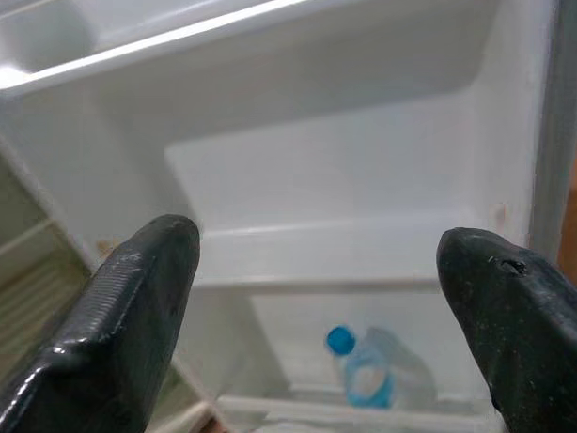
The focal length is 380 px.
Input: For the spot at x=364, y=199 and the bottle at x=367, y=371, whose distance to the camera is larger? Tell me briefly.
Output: The bottle at x=367, y=371, by depth.
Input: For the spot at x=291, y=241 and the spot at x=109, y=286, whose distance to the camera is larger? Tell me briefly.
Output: The spot at x=291, y=241, by depth.
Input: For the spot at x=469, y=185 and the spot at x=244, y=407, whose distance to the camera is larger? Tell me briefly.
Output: The spot at x=244, y=407, by depth.
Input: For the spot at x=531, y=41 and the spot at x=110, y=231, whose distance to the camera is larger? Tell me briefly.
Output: The spot at x=110, y=231, by depth.
